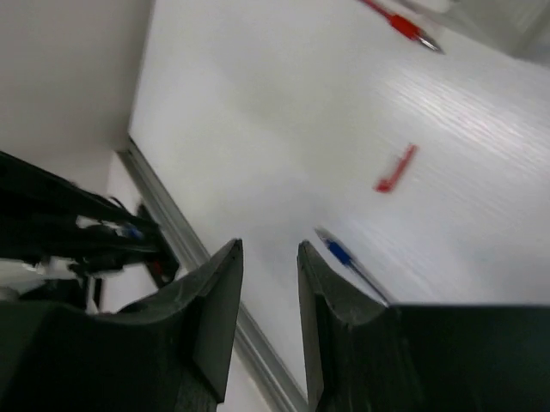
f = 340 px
Operator: do i go right to grab the blue pen located at 340,252?
Robot: yep
Operator: By how much should the gripper move forward to bring its tips level with the blue pen located at 340,252?
Robot: 10 cm
